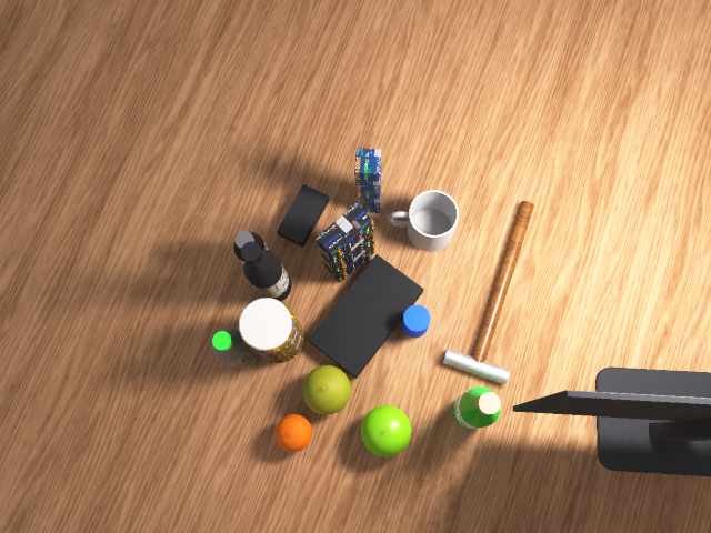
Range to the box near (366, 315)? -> 118.3 centimeters
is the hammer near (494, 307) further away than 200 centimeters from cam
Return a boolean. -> false
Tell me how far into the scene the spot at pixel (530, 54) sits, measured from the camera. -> 133.1 centimeters
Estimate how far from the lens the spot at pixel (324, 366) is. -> 114.0 centimeters
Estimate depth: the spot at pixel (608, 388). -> 115.6 centimeters
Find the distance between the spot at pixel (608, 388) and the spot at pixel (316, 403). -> 49.3 centimeters
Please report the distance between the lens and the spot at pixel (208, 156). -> 130.6 centimeters
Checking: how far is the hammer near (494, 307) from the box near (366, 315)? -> 22.3 centimeters
